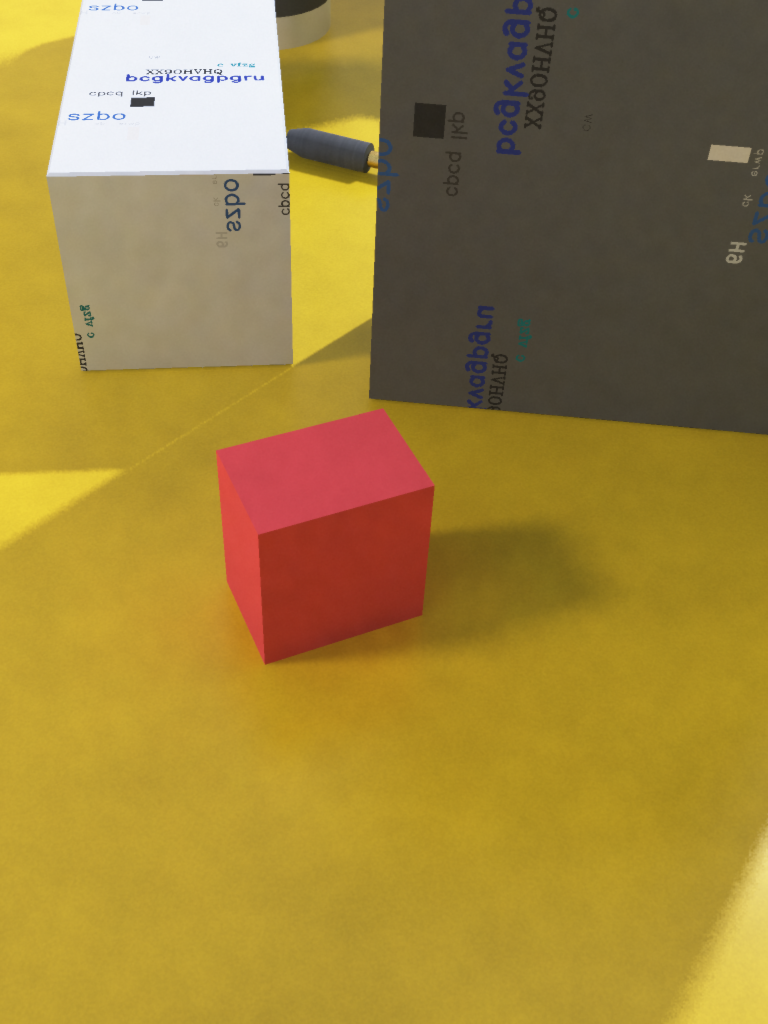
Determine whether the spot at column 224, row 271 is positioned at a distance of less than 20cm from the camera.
no
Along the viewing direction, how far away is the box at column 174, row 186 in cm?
32.7
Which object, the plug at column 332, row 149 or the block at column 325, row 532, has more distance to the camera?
plug
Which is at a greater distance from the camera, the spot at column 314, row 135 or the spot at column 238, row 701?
spot at column 314, row 135
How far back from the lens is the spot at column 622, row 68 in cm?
28.5
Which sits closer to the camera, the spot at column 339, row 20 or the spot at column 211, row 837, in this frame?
spot at column 211, row 837
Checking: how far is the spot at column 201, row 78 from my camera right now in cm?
36.6
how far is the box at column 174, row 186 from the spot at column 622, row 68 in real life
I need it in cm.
12.5
